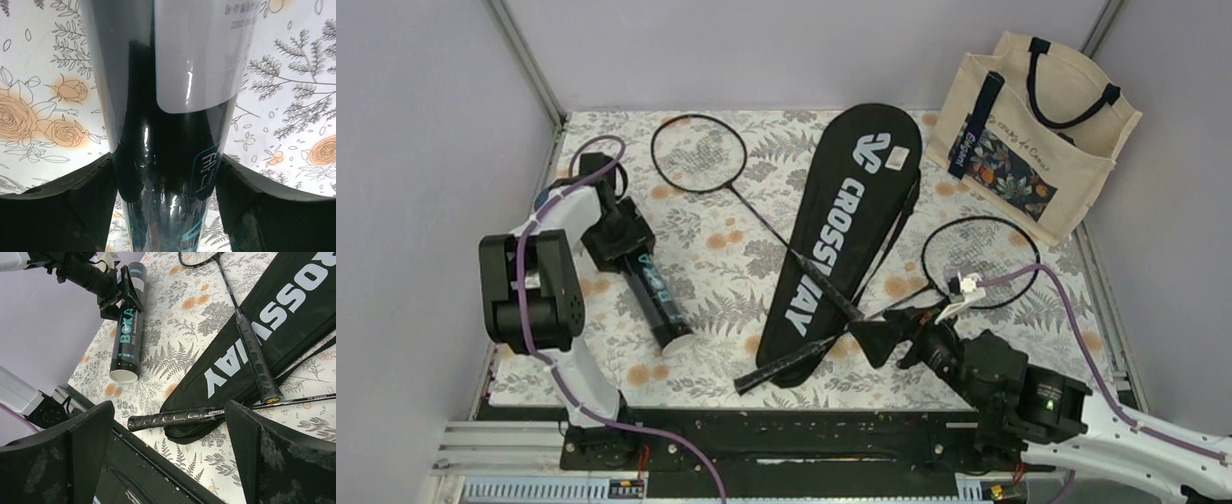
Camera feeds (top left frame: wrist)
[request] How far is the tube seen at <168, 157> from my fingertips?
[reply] approx 60 mm
